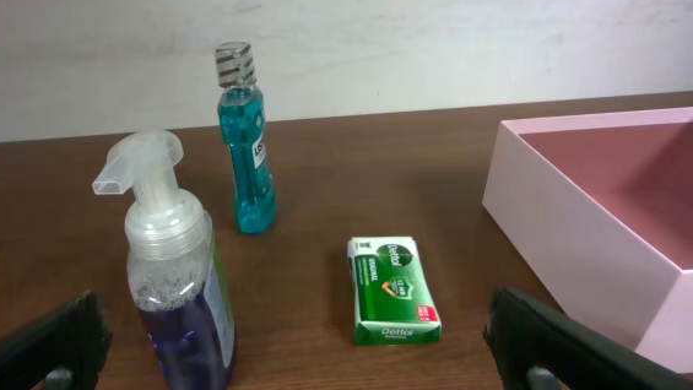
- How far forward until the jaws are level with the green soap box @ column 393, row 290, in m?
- I'd say 0.143m.
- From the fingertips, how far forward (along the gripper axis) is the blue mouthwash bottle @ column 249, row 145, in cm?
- The blue mouthwash bottle @ column 249, row 145: 24.7cm.
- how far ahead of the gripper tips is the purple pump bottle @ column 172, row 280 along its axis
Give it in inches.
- Estimated 3.0in.
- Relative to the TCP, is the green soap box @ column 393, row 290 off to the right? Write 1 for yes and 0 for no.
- 1
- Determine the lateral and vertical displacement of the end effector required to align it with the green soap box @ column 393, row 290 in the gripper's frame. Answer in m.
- The alignment correction needed for the green soap box @ column 393, row 290 in the gripper's frame is 0.064m to the right and 0.126m down.
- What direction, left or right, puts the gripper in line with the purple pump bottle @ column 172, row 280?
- Going by the photo, left.
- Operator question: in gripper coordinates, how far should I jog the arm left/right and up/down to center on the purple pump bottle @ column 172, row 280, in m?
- The in-plane displacement from the gripper axis to the purple pump bottle @ column 172, row 280 amounts to 0.062m to the left and 0.059m down.
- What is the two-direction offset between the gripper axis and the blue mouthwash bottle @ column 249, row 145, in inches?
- Move the gripper 1.8in to the left and 2.4in down.
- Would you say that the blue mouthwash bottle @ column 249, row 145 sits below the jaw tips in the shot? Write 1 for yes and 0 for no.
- 0.
